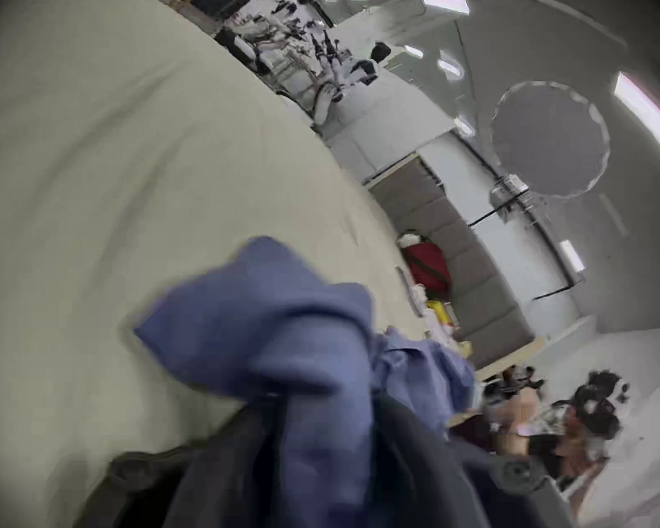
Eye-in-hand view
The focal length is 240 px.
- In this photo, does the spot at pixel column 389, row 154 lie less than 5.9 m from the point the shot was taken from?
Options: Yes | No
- Yes
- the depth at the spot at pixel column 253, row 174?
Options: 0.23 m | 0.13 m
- 0.23 m
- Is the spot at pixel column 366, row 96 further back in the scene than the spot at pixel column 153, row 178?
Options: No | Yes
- Yes
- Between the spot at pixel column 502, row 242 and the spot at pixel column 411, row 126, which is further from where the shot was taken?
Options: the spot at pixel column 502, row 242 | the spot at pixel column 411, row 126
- the spot at pixel column 502, row 242
